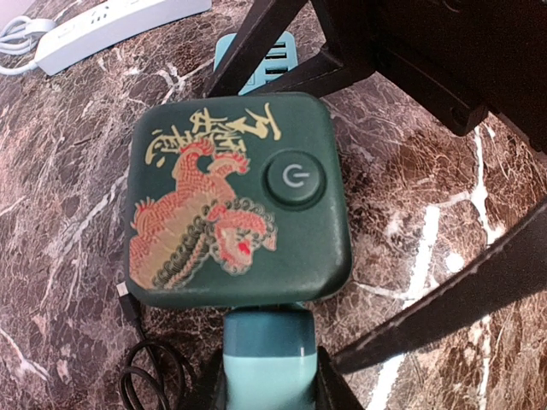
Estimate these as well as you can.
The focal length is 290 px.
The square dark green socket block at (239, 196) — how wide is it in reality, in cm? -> That'd be about 5.4 centimetres.
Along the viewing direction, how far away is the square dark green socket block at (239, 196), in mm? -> Somewhere near 68 millimetres.
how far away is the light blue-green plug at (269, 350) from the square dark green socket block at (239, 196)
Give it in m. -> That's roughly 0.042 metres.
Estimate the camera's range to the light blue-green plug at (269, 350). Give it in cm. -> The light blue-green plug at (269, 350) sits about 7.2 centimetres away.
